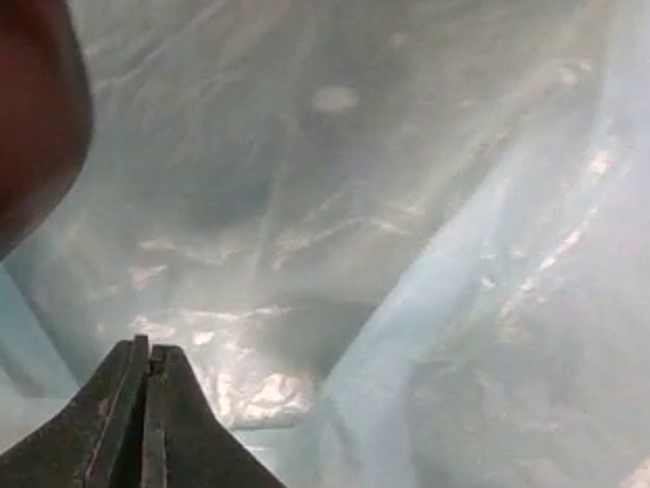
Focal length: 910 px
**Question:** Of pixel (548, 174) and pixel (144, 428), which lies nearer to the camera? Tell me briefly.
**Answer:** Between pixel (548, 174) and pixel (144, 428), the one closer to the camera is pixel (144, 428).

**Question:** I'd like the distance from the camera to pixel (180, 209). Tell me briefly.
**Answer:** The camera sees pixel (180, 209) at a depth of 7.2 inches.

**Question:** Let me know the depth of pixel (311, 299). Tell me briefly.
**Answer:** Pixel (311, 299) is at a depth of 6.7 inches.

**Question:** For my depth test, please say which of pixel (63, 211) and pixel (282, 388) is the farther object. Tell me briefly.
**Answer:** Between pixel (63, 211) and pixel (282, 388), the more distant from the lens is pixel (63, 211).

**Question:** If you measured straight from pixel (311, 299) to pixel (180, 209) with a ruler, what would you get? Tell me briefly.
**Answer:** Going straight from pixel (311, 299) to pixel (180, 209) covers 1.4 inches.

**Question:** Can you tell how far pixel (190, 21) is from the camera? Tell me briefly.
**Answer:** Pixel (190, 21) has a depth from the camera of 7.3 inches.

